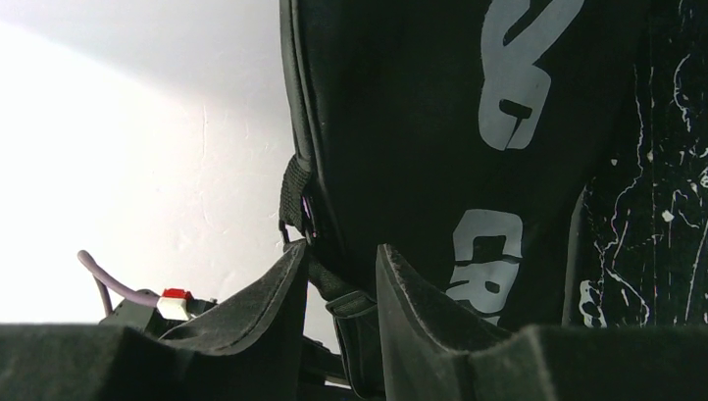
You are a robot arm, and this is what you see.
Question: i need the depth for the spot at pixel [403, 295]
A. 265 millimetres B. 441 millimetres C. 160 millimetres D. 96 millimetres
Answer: D

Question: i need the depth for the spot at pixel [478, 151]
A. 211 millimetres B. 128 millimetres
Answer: A

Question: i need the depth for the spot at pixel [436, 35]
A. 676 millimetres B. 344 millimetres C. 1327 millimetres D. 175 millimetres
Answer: D

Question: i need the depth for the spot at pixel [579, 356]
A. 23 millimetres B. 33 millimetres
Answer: B

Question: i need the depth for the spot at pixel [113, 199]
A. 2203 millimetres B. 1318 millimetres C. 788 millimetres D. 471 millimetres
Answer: C

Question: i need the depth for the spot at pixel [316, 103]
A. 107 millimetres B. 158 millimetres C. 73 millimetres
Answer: B

